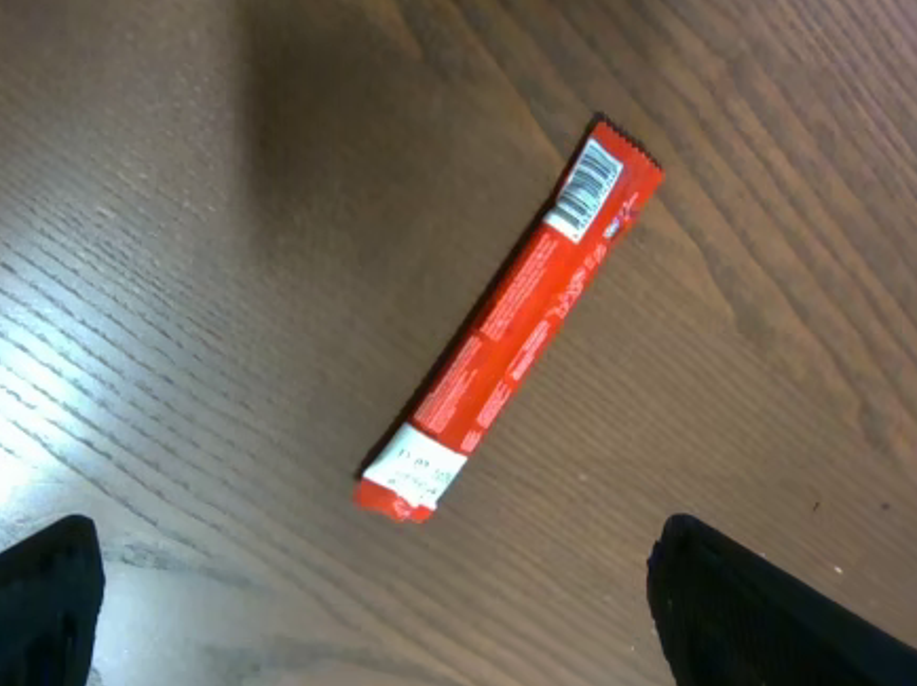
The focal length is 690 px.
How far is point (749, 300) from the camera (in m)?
0.267
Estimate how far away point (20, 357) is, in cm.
21.5
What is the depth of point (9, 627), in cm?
7.8
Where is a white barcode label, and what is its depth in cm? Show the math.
Position in the image: (594, 178)
Edge pixels: (562, 233), (606, 153)
Span in the image = √((606 − 562)² + (233 − 153)²) = 91 px
Actual span ≈ 3.1 cm
Depth = focal length × actual span ÷ span in the image = 690 × 3.1 ÷ 91 = 23.5 cm
